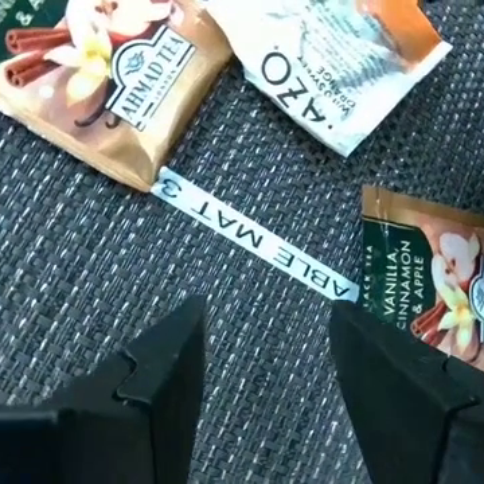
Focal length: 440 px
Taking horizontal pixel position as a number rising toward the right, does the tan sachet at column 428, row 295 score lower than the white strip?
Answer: no
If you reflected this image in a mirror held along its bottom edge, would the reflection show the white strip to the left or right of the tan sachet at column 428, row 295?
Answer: left
